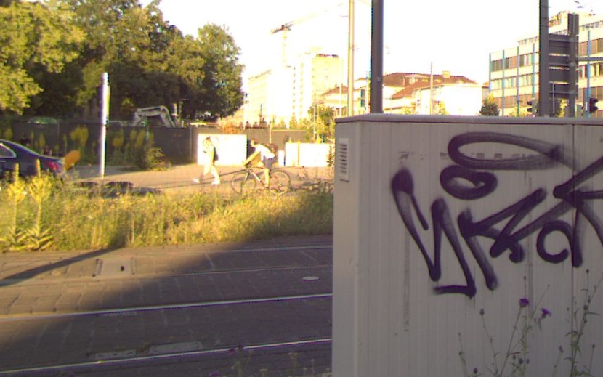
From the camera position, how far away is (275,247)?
977 cm

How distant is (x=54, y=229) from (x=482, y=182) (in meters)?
8.73

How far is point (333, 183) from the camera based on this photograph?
2402 mm

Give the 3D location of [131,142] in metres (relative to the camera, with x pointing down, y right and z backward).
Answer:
(-2.68, -9.48, -43.77)

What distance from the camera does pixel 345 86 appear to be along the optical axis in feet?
122

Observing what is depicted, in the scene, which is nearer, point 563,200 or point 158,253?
point 563,200

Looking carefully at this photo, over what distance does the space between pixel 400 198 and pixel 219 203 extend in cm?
1279

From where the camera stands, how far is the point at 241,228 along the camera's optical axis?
11.1m

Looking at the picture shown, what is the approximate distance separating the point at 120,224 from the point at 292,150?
3567 cm

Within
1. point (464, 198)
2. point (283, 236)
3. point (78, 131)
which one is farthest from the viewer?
point (78, 131)

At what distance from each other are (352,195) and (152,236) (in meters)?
8.57

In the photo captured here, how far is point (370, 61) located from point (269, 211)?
10.7ft

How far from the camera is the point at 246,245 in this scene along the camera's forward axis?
10.1 meters

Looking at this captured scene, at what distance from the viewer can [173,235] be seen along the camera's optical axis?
418 inches

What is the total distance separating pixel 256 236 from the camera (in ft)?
35.0

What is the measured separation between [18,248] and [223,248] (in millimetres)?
2498

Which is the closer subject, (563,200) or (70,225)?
(563,200)

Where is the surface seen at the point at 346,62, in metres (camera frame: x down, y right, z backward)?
(-6.31, 2.37, -37.01)

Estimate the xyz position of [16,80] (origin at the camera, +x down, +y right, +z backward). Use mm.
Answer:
(-7724, -20157, -56246)

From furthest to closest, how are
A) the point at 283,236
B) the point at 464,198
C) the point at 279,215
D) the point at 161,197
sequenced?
the point at 161,197, the point at 279,215, the point at 283,236, the point at 464,198

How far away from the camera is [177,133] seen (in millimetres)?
46832

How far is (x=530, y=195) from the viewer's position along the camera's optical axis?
8.00 feet

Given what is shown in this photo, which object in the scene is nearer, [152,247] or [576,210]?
[576,210]
